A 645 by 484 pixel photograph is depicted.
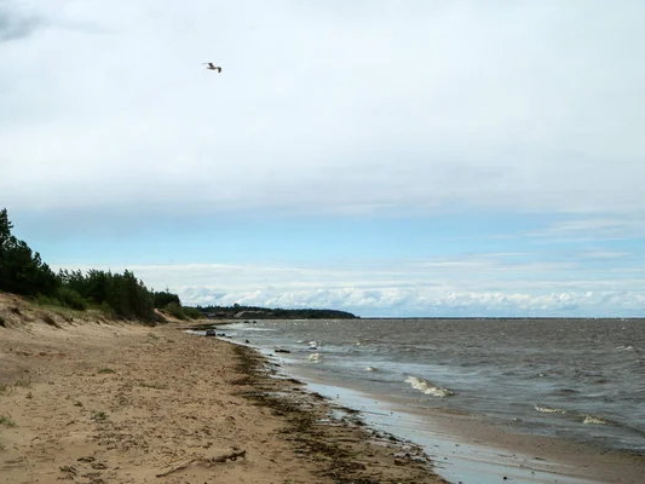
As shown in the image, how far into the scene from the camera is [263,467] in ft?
31.4

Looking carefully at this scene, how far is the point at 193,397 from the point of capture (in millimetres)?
16633

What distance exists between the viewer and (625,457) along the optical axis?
548 inches

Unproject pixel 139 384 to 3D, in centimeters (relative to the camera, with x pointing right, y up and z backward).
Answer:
(-505, -393, -1760)

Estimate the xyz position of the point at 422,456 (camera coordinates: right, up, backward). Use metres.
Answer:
(1.88, -4.02, -12.03)

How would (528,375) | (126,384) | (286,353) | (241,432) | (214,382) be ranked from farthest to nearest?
(286,353) → (528,375) → (214,382) → (126,384) → (241,432)

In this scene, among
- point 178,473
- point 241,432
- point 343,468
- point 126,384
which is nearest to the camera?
point 178,473

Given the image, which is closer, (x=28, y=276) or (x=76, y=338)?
(x=76, y=338)

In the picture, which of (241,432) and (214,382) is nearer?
(241,432)

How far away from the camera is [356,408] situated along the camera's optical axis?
61.0 ft

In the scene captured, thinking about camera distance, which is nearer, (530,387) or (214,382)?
(214,382)

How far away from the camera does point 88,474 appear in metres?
8.10

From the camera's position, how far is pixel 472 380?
97.7ft

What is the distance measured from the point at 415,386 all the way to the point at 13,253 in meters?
37.1

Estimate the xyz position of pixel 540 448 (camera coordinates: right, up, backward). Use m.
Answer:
(4.86, -4.61, -14.41)

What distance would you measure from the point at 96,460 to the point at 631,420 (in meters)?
16.2

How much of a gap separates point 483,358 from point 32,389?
34.6 metres

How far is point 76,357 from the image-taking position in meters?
22.9

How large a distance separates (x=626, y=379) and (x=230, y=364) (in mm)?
18808

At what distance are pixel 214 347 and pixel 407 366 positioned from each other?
14.2 meters

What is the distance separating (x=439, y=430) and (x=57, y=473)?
10.3 m

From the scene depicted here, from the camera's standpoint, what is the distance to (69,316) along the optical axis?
4022 cm

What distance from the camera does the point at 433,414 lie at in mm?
18794
